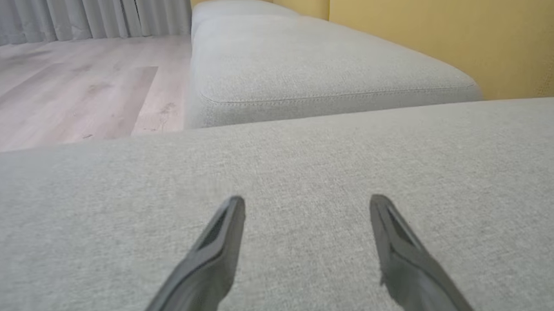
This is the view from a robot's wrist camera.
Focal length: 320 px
Which one is farther, camera-wise: pixel x=178, y=106 or pixel x=441, y=68?
pixel x=178, y=106
Which object, pixel x=527, y=283 or pixel x=226, y=158, has more distance to the camera?
pixel x=226, y=158
How do pixel x=142, y=178 and pixel x=24, y=61 compare, which is closer to the camera?
pixel x=142, y=178
Range to pixel x=369, y=25? Measure in centimeters. Leave out the unit.
111.7
Can you estimate how far pixel x=178, y=106 is from pixel x=24, y=61? Measure in centimeters. Leave out the unit.
167.9
